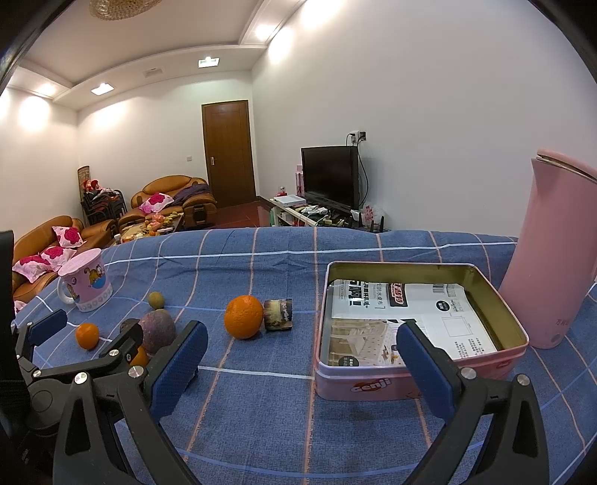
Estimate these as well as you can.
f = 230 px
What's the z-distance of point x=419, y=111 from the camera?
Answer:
Roughly 0.95 meters.
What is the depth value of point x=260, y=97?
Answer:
Roughly 3.18 meters.
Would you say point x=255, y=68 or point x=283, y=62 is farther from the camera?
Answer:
Point x=255, y=68.
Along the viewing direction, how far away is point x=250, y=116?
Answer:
Roughly 3.75 meters.
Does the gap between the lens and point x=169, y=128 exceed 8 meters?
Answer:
No.
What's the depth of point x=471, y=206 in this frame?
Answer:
Roughly 0.87 meters.
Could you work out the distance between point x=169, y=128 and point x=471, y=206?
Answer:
Roughly 4.46 meters.
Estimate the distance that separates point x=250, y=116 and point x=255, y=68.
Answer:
Roughly 1.03 meters.
